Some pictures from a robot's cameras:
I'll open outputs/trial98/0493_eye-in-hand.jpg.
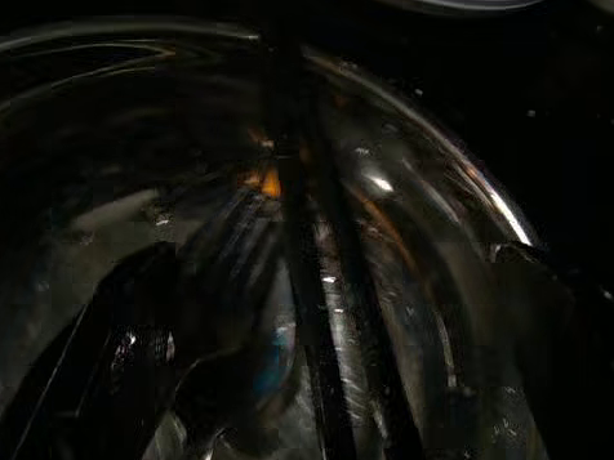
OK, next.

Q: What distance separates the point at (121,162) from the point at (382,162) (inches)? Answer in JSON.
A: {"estimate_in": 3.0}
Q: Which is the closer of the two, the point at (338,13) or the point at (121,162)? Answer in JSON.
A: {"estimate": "point at (121,162)"}
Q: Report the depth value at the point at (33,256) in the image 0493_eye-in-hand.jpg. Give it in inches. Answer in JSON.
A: {"estimate_in": 5.7}
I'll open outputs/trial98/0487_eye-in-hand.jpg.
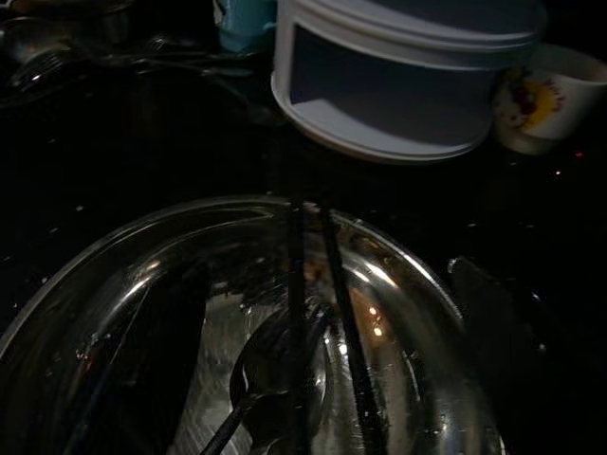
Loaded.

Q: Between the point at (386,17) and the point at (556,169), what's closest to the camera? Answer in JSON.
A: {"estimate": "point at (386,17)"}
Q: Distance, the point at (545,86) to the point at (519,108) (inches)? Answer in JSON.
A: {"estimate_in": 1.2}
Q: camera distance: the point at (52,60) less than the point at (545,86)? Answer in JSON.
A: {"estimate": false}
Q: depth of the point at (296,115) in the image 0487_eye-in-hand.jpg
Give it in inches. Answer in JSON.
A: {"estimate_in": 14.5}
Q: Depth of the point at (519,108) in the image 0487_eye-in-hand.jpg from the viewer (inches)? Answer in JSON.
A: {"estimate_in": 14.6}
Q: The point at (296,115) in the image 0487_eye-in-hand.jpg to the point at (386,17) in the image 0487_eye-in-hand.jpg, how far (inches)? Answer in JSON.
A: {"estimate_in": 4.7}
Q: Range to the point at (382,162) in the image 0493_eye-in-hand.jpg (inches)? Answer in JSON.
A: {"estimate_in": 6.1}
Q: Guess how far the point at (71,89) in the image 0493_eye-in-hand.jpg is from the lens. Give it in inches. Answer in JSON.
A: {"estimate_in": 5.3}
